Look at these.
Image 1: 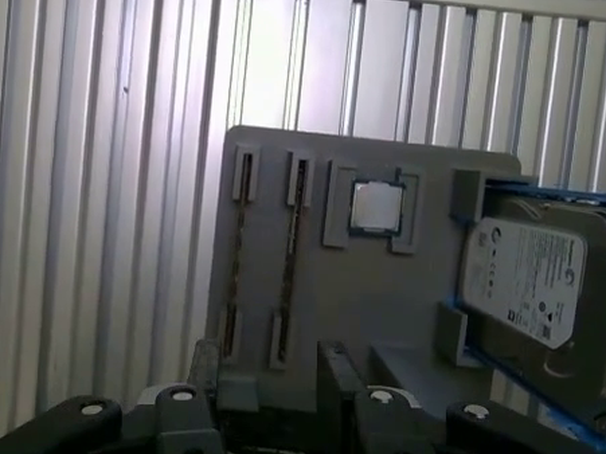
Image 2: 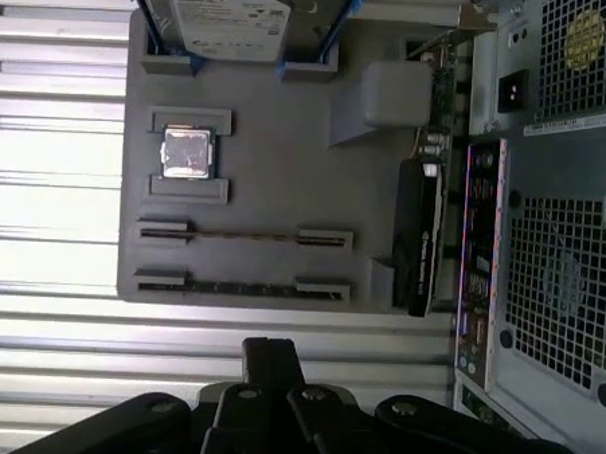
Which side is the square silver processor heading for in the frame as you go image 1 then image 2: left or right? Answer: Left.
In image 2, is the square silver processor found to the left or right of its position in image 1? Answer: Left.
